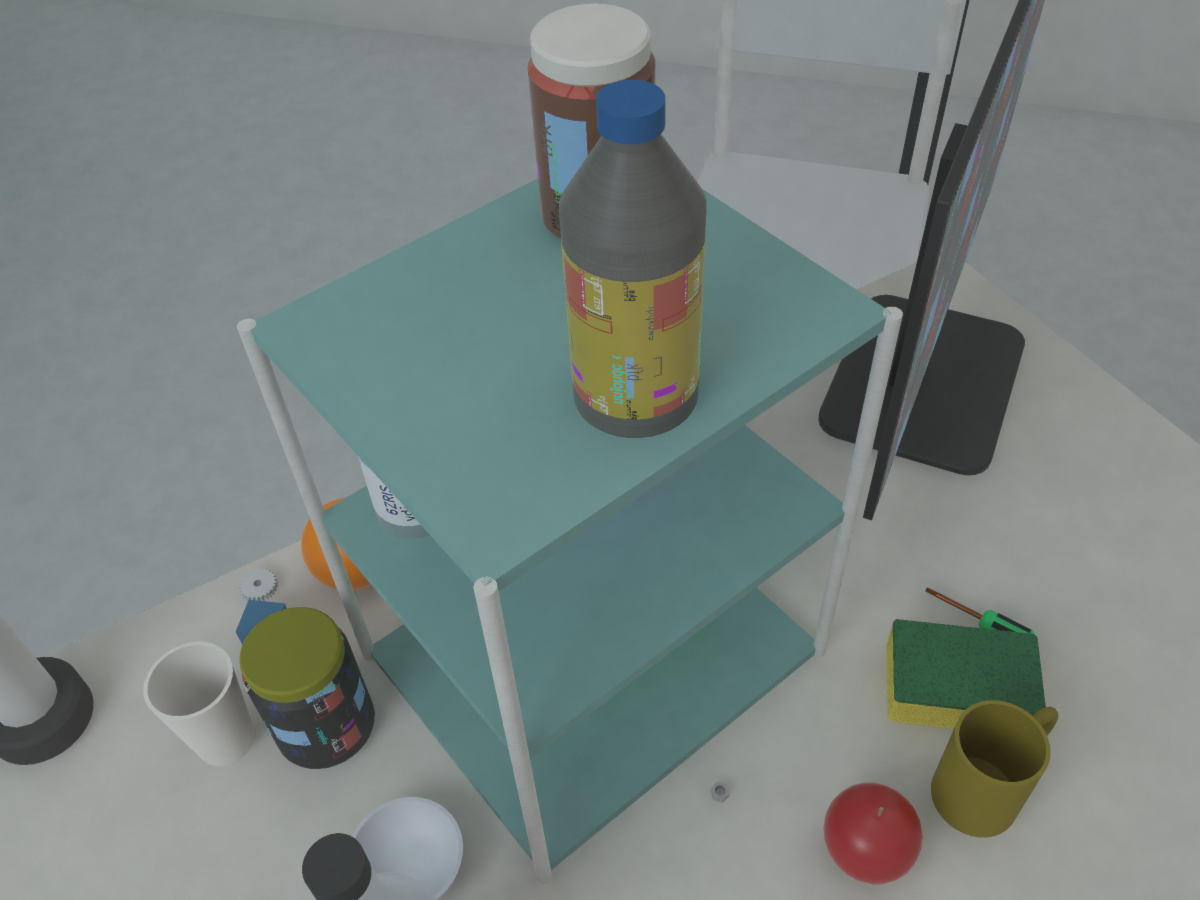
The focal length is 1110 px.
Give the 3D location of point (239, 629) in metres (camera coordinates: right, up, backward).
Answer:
(-0.304, -0.151, -0.935)

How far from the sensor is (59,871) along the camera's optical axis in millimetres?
838

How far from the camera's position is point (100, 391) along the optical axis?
2.486 m

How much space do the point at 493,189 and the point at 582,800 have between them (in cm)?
230.5

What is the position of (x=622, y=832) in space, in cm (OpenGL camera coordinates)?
(1.7, -29.0, -84.2)

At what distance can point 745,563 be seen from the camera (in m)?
0.762

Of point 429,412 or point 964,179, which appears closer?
point 429,412

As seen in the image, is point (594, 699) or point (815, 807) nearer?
point (594, 699)

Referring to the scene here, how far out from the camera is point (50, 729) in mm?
878

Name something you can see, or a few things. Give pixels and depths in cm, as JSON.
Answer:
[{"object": "cup", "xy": [193, 690], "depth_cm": 88.0}, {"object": "bottle", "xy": [633, 270], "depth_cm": 50.6}]

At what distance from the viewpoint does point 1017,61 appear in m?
0.925

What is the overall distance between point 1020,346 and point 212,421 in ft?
5.894

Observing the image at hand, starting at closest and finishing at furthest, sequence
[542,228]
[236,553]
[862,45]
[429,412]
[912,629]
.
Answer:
[429,412] < [542,228] < [912,629] < [862,45] < [236,553]

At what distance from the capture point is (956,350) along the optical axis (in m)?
1.153

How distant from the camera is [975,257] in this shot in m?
2.679

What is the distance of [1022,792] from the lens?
30.42 inches

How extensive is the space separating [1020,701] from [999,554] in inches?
6.83

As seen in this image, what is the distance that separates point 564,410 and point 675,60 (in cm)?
293.5
